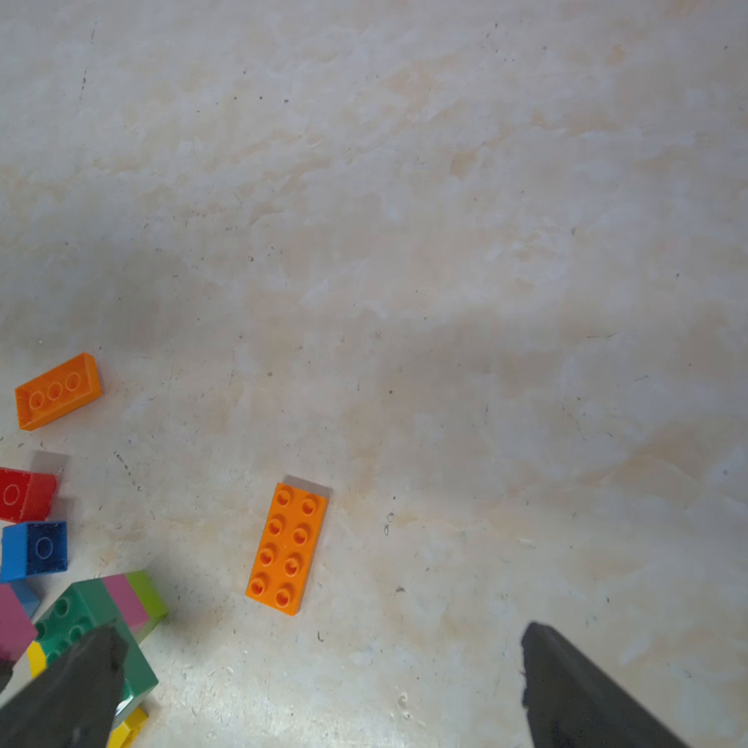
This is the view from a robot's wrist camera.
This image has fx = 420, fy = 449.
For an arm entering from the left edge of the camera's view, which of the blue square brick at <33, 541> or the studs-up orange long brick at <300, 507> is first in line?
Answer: the blue square brick
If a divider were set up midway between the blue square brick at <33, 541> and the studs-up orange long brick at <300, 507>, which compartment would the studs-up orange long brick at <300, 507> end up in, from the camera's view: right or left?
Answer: right
